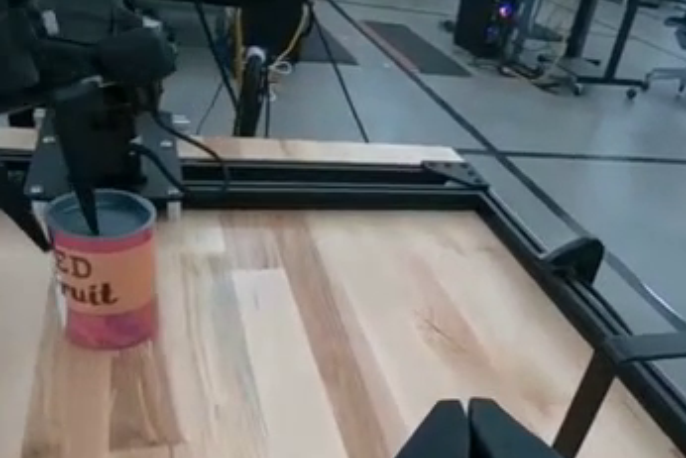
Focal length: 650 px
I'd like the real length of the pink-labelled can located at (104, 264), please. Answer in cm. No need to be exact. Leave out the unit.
10

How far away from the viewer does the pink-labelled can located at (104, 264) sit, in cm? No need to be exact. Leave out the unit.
39

